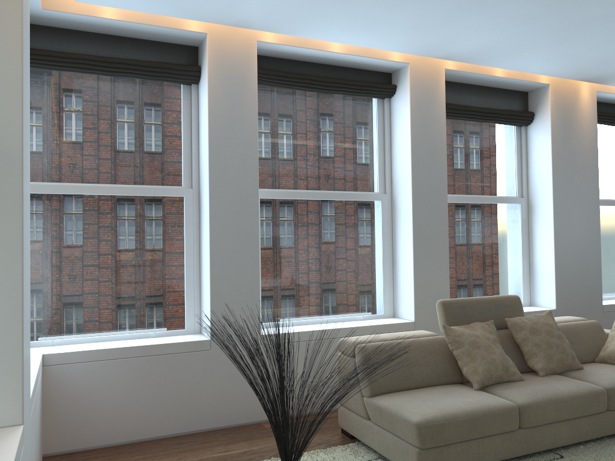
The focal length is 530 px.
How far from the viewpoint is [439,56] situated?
4640mm

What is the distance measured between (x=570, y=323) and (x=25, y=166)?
4162 millimetres

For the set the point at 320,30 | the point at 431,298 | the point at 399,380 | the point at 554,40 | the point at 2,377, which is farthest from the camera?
the point at 431,298

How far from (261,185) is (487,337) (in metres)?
2.19

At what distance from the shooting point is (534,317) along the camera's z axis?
4145 mm

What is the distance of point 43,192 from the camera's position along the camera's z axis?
3.87 m

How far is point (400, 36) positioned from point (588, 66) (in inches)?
80.3

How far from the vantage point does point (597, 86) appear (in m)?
5.81

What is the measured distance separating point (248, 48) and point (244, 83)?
0.28 metres

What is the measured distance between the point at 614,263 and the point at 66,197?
19.6 ft

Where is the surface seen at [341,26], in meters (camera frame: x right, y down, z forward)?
(0.25, -1.52, 3.96)

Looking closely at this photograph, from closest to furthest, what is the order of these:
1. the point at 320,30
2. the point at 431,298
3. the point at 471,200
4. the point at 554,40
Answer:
the point at 320,30
the point at 554,40
the point at 431,298
the point at 471,200

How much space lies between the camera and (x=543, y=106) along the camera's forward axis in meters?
5.60

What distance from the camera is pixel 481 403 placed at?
3265 mm

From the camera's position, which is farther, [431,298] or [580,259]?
[580,259]

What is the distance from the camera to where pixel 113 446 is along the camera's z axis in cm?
370

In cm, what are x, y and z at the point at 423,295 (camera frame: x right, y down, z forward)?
(104, 59, 479)

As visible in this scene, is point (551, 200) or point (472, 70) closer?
point (472, 70)

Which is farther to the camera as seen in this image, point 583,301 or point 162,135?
point 583,301

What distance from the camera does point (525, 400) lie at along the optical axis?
11.0 ft

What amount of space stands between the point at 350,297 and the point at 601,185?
361 centimetres

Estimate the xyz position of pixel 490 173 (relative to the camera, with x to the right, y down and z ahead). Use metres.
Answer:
(1.95, -0.61, 5.65)

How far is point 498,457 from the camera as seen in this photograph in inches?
126
